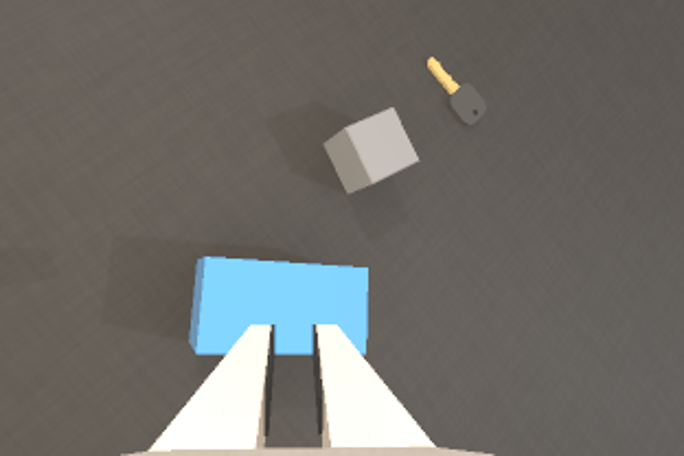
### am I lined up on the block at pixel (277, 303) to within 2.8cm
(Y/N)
Y

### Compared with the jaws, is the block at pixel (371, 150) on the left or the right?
right

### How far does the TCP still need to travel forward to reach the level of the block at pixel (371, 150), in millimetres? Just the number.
84

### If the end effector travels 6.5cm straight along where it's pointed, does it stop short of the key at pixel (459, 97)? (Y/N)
Y

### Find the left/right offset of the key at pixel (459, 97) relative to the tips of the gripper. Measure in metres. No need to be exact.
right 0.10

